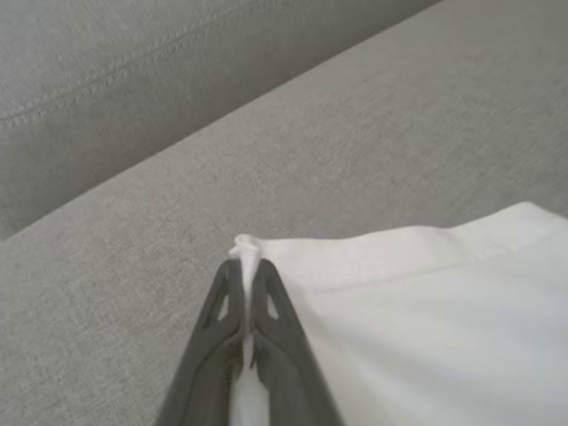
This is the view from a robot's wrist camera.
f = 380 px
direct distance the surface at (298, 383)–the surface at (154, 56) (millimetres)	279
lens-to-surface at (443, 178) distance (millimetres)	167
the surface at (376, 136) ↔ the surface at (91, 8) distance (millimetres)	236
the surface at (91, 8) camera distance (millimetres)	274
the surface at (298, 383) or the surface at (154, 56) in front	surface at (298, 383)
lens-to-surface at (376, 136) distance (millimetres)	186
camera depth of the surface at (69, 248) (millimetres)	163
distance from camera to the surface at (294, 130) (millimetres)	195
